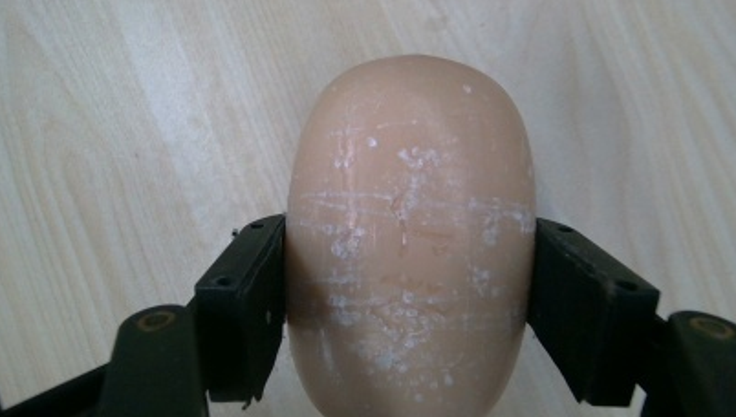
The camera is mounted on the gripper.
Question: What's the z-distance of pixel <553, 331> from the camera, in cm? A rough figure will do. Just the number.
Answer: 8

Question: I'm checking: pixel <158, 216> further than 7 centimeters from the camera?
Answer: yes

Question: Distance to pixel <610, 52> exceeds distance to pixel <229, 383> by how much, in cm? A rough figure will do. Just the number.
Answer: 7

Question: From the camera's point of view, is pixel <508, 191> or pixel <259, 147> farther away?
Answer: pixel <259, 147>

